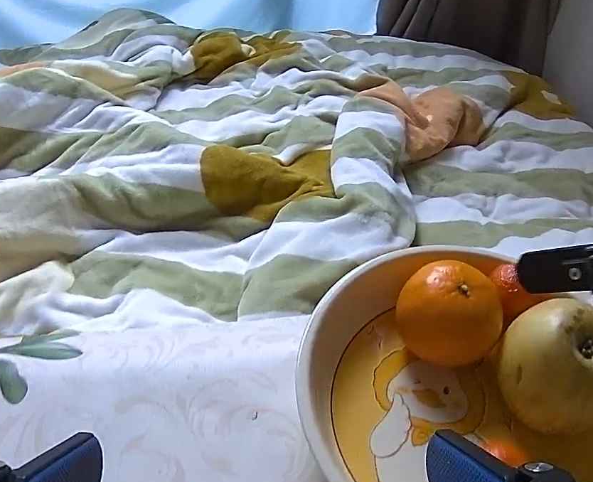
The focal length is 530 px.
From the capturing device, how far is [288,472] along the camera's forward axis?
0.232 m

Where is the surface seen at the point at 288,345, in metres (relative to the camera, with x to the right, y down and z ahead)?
(-0.004, 0.058, 0.292)

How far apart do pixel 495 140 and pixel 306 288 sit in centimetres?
53.9

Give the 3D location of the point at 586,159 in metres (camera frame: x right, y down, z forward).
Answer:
(0.507, -0.157, 0.825)

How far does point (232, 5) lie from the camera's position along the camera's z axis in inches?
51.48

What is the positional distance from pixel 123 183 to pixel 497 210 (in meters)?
0.514

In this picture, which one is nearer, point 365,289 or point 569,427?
point 569,427

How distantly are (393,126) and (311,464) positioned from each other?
605 mm

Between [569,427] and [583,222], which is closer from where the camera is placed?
[569,427]

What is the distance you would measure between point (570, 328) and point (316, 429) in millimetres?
131

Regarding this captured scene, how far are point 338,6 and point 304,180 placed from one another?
94.3 centimetres

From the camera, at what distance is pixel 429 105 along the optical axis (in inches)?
34.62

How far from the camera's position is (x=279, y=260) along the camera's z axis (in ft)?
1.749

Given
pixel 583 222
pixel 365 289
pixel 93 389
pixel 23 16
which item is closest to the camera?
pixel 93 389

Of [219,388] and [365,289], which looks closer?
[219,388]

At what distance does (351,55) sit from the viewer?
1066 mm

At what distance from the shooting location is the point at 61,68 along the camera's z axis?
0.839 metres

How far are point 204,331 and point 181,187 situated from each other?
361 mm

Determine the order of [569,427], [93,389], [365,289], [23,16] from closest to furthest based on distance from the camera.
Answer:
[569,427]
[93,389]
[365,289]
[23,16]

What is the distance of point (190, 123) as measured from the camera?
833 millimetres

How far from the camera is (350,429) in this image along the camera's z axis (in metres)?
0.243

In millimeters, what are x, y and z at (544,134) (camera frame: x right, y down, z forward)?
(452, -207, 888)

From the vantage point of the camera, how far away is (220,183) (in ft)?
2.105
